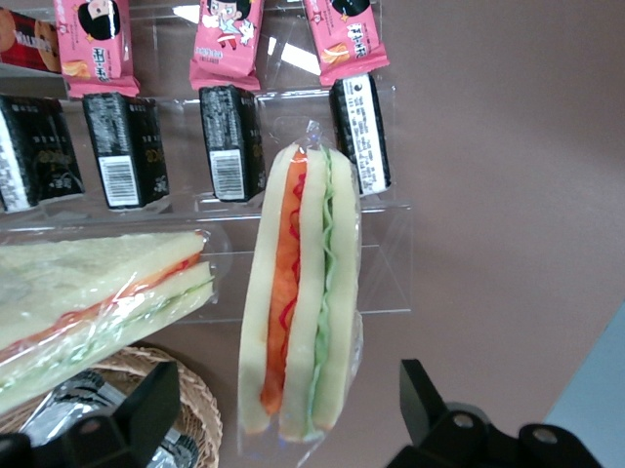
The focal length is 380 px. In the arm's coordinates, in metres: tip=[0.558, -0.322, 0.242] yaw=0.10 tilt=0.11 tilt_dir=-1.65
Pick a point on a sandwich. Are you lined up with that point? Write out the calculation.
Sandwich: at (301, 292)
Going straight down, the gripper lands at: (295, 344)
Error right in the picture ≈ 0.003 m
Error up in the picture ≈ 0.018 m
Picture right, in the arm's axes = (cos(yaw), sin(yaw)) = (cos(0.10), sin(0.10)) = (0.995, 0.100)
Picture up, in the arm's axes = (-sin(yaw), cos(yaw)) = (-0.100, 0.995)
Move = error right × picture right + error up × picture up = 0.003 × (0.995, 0.100) + 0.018 × (-0.100, 0.995) = (0.001, 0.018) m
New position = tip + move = (0.558, -0.322) + (0.001, 0.018) = (0.559, -0.304) m
Distance to move = √(0.001² + 0.018²) = 0.018 m
Lined up (within 0.02 m)? 0.018 < 0.02, so yes
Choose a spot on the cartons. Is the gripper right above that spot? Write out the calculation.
Cartons: at (229, 141)
Going straight down, the gripper lands at: (295, 344)
Error right in the picture ≈ -0.045 m
Error up in the picture ≈ 0.090 m
Picture right, in the arm's axes = (cos(yaw), sin(yaw)) = (cos(0.10), sin(0.10)) = (0.995, 0.100)
Picture up, in the arm's axes = (-sin(yaw), cos(yaw)) = (-0.100, 0.995)
Move = error right × picture right + error up × picture up = -0.045 × (0.995, 0.100) + 0.090 × (-0.100, 0.995) = (-0.054, 0.085) m
New position = tip + move = (0.558, -0.322) + (-0.054, 0.085) = (0.504, -0.237) m
Distance to move = √((-0.054)² + 0.085²) = 0.101 m
Lined up (within 0.02 m)? 0.101 ≥ 0.02, so no
